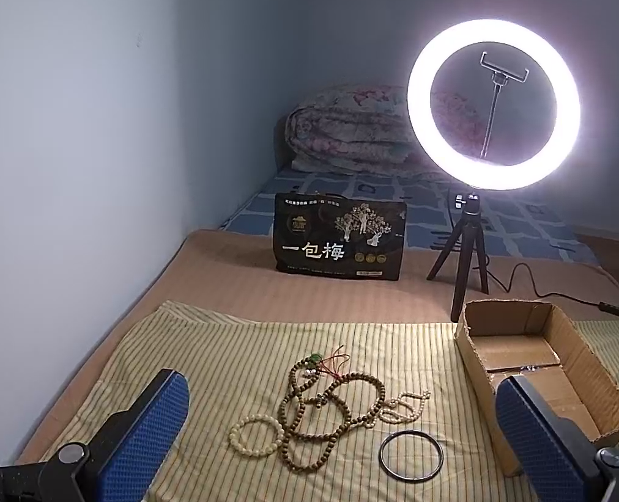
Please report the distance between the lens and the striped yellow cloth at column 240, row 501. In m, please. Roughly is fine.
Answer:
0.31 m
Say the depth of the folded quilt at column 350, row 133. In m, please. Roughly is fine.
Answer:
1.26 m
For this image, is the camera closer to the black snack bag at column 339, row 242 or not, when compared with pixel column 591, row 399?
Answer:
no
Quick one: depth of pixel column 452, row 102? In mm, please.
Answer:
1154 mm
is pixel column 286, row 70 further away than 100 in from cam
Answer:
no
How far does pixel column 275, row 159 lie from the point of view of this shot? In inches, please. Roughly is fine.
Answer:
52 in
